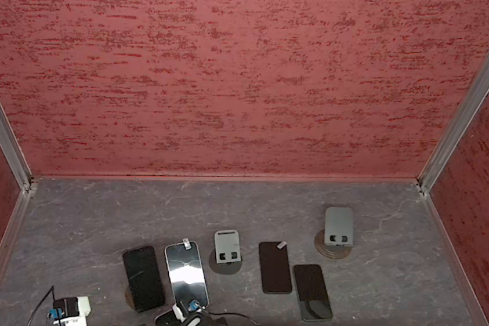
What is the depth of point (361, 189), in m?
1.21
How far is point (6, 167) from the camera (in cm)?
118.7
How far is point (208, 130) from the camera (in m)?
1.12
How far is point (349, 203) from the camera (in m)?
1.18
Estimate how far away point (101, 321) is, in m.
0.95
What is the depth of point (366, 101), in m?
1.06
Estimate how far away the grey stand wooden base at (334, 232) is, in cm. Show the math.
Physical size ≈ 13.9 cm
Opposite edges: (334, 205), (334, 260)
Size in the image = 260 - 205 = 55 px
Focal length ≈ 420 px
Distance = focal length * physical size / size in the image = 420 * 13.9 / 55 = 106.1 cm
